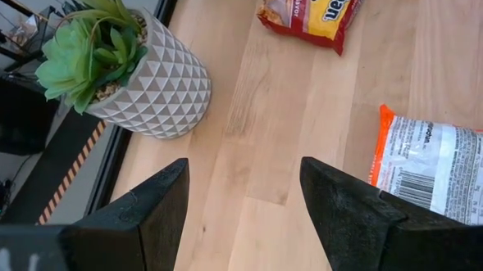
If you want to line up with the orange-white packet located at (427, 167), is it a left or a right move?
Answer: Right
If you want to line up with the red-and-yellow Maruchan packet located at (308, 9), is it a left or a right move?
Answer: Right
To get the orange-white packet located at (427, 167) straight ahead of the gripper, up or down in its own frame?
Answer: Down
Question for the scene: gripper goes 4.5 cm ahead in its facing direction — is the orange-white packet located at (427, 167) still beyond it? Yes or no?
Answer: Yes
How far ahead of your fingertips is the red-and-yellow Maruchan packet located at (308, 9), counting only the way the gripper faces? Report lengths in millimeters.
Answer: 213 mm
